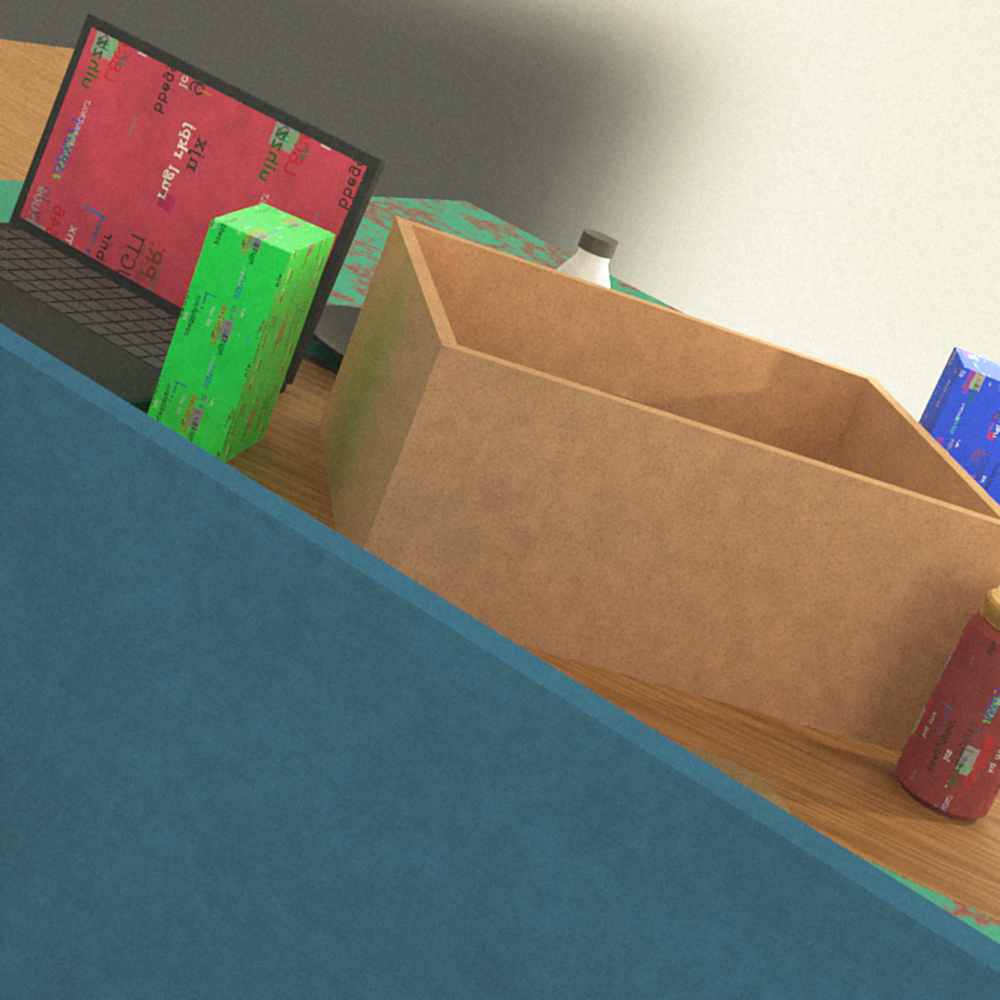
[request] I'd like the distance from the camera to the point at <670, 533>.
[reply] 3.9 ft
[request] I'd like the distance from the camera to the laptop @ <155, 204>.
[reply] 5.0 ft
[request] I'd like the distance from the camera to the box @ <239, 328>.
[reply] 4.1 ft
